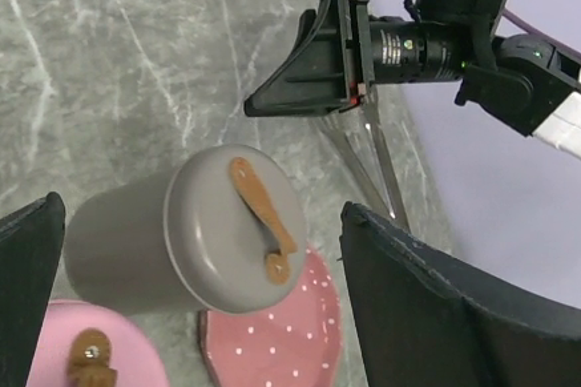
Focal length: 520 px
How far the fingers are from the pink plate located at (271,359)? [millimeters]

~415 mm.

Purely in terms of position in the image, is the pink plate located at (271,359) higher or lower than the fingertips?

Lower.

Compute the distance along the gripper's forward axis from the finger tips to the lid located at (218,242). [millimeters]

~71 mm.

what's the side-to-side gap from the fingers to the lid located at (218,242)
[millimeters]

Right by 3 mm.

